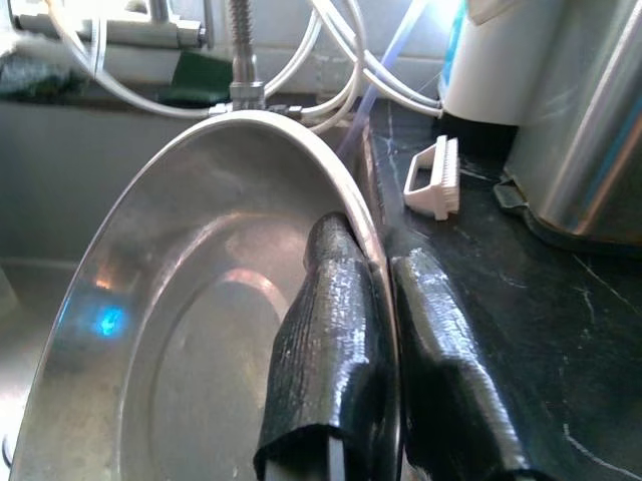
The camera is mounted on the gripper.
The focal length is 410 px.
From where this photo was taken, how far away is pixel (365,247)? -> ~8.0 centimeters
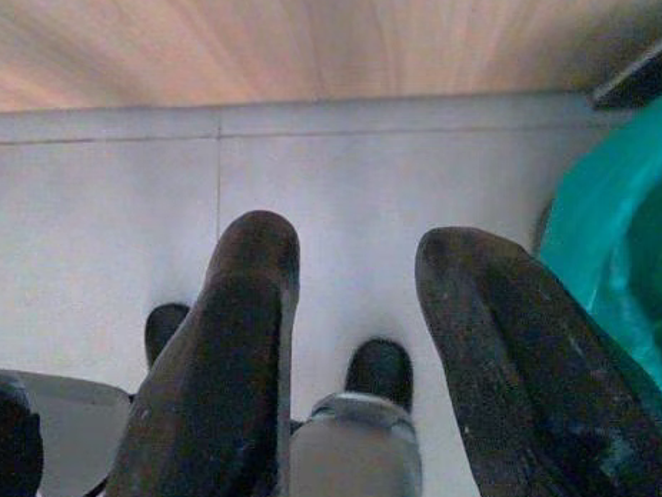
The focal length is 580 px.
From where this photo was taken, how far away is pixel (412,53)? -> ~50.6 centimeters
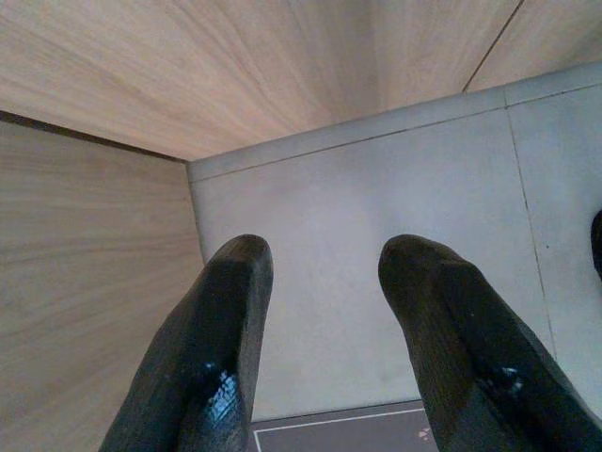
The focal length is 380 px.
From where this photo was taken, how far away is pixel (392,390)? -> ~70.3 centimeters
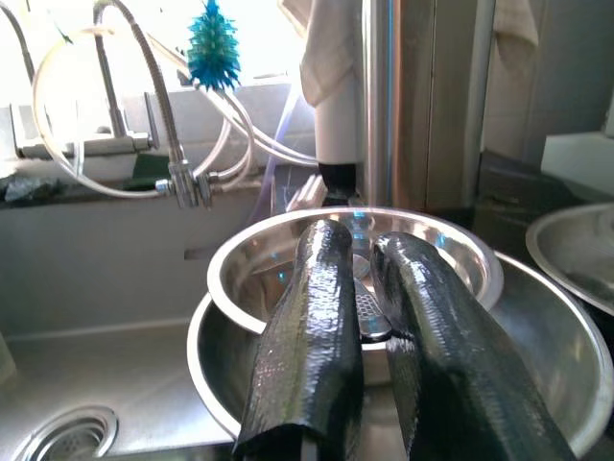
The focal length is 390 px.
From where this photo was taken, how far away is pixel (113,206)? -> ~55.9 centimeters
